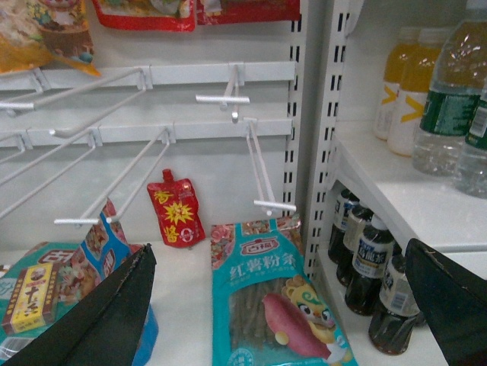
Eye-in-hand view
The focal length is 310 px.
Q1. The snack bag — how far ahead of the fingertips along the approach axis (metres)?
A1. 0.240 m

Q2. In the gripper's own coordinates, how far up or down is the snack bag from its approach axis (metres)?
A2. down by 0.324 m

